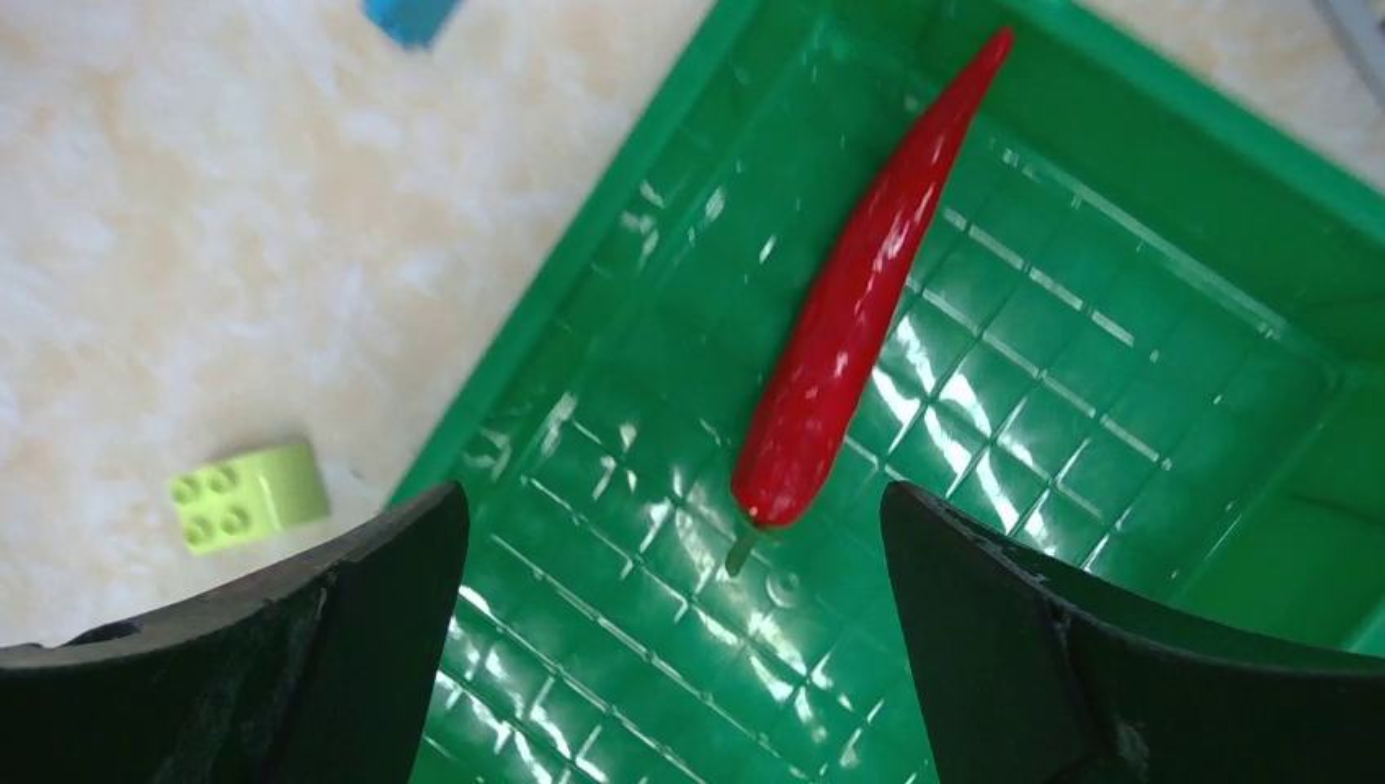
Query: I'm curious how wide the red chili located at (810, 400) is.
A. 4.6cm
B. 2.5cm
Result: B
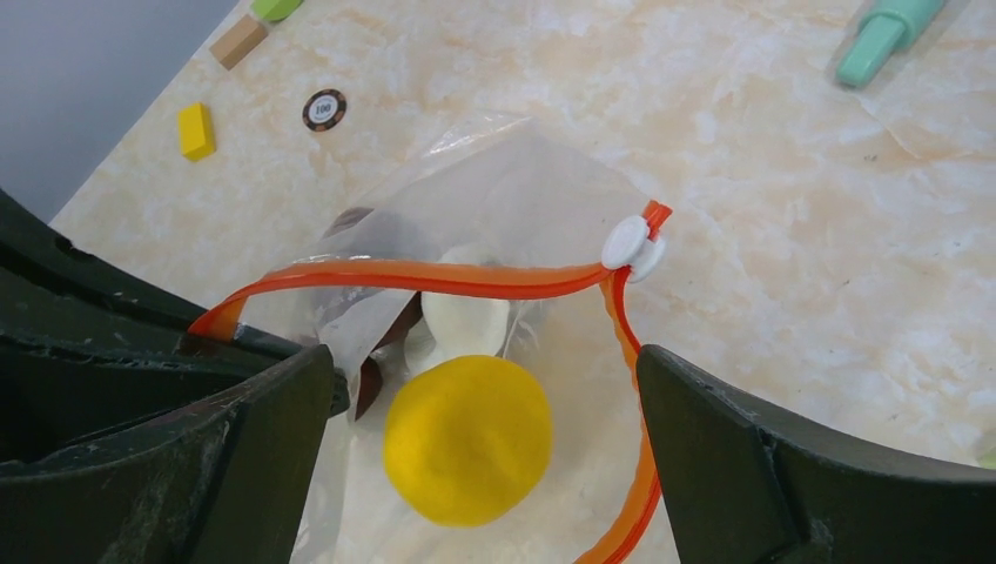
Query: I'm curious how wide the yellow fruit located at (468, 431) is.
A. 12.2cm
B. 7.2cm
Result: B
